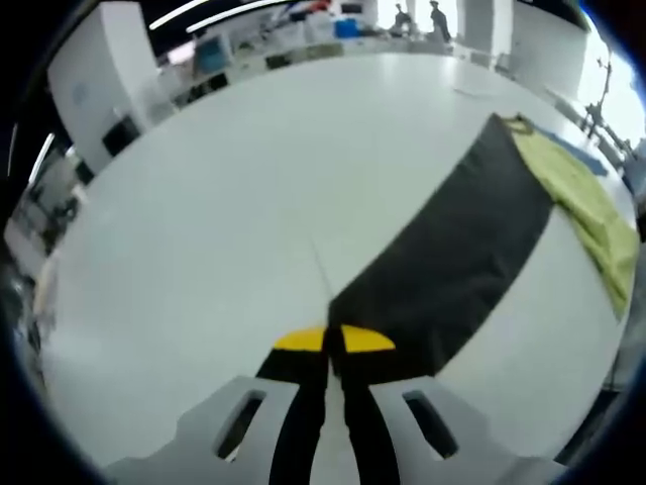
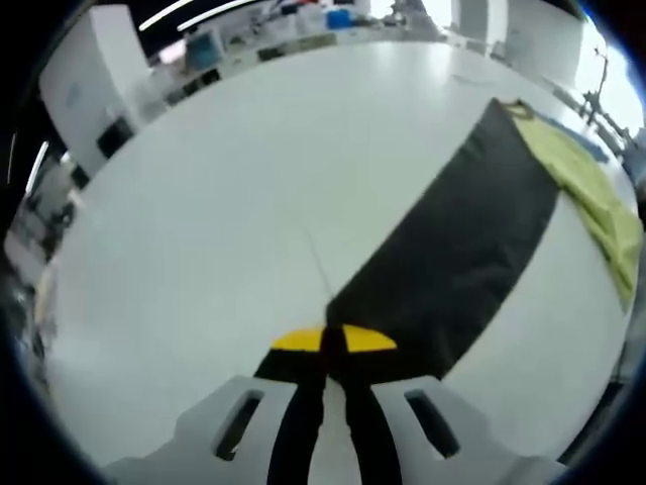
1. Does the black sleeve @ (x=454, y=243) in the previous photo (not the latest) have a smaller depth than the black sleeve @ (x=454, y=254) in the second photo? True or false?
false
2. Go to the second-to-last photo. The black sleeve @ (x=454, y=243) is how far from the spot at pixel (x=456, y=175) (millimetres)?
91 mm
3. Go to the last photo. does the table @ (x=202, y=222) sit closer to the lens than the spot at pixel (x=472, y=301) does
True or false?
false
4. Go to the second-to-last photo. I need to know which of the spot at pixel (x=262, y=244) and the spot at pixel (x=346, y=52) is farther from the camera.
the spot at pixel (x=346, y=52)
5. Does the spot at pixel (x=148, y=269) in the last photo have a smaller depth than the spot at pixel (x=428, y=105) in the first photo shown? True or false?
true
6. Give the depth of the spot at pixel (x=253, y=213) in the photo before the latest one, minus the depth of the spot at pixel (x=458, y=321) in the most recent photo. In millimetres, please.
92 mm
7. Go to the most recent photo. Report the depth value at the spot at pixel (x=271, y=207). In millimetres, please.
181 mm
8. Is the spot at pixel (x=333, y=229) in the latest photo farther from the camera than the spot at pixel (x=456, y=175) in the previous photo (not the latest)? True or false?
false
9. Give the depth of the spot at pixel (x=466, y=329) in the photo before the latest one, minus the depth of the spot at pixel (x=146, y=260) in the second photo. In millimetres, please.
-57 mm
